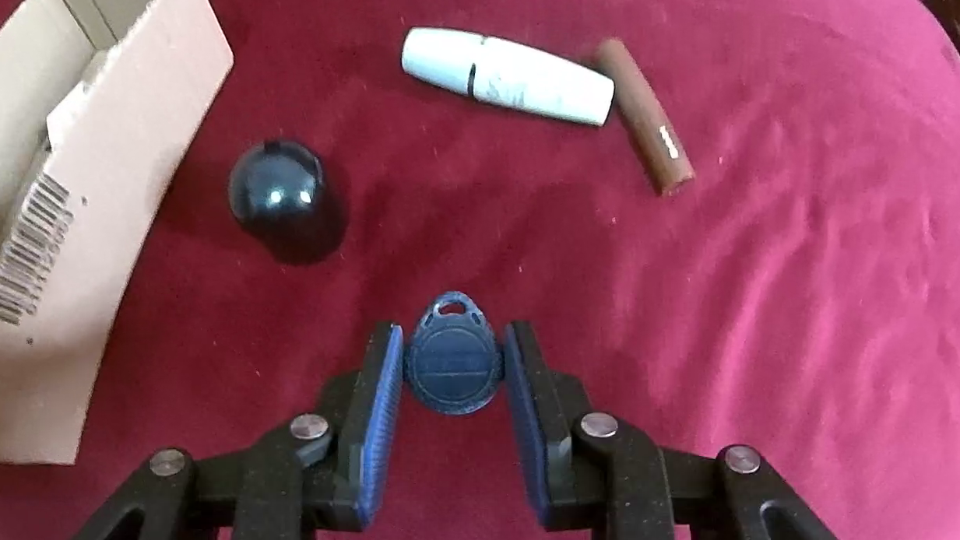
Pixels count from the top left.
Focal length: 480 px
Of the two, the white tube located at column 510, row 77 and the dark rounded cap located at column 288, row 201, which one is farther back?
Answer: white tube
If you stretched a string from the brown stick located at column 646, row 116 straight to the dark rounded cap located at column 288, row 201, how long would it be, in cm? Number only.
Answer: 14
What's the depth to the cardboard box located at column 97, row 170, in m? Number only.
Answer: 0.14
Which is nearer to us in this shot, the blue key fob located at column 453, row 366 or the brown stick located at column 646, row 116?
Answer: blue key fob
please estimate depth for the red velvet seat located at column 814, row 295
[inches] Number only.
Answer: 7
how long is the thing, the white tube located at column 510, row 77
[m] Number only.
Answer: 0.09
